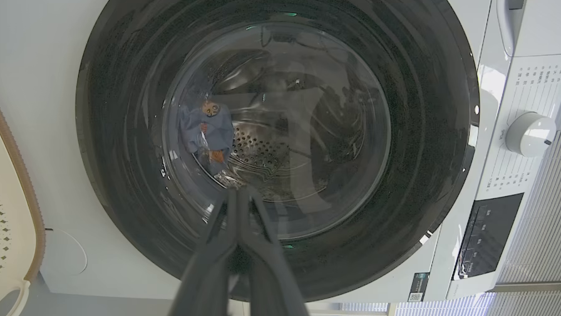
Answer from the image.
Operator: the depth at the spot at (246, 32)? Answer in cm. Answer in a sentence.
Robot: The spot at (246, 32) sits 33.3 cm from the camera.
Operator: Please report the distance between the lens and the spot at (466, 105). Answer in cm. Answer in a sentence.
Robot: The distance between the lens and the spot at (466, 105) is 30.9 cm.
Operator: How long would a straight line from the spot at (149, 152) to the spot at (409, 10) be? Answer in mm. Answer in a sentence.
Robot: The spot at (149, 152) and the spot at (409, 10) are 325 mm apart.
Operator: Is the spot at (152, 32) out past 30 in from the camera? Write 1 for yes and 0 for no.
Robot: 0
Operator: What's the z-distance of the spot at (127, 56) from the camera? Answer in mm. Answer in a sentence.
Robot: The spot at (127, 56) appears at a camera distance of 307 mm.
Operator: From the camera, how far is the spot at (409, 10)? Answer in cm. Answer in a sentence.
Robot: The camera sees the spot at (409, 10) at a depth of 29.2 cm.
